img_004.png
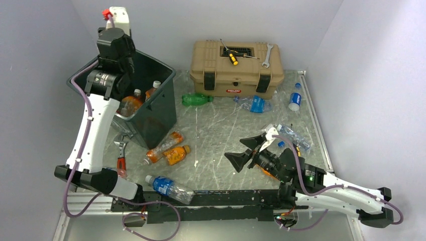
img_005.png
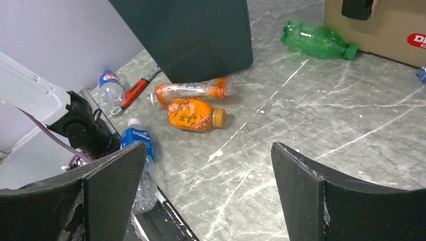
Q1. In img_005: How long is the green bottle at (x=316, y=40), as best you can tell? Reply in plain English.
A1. Somewhere around 15.6 centimetres.

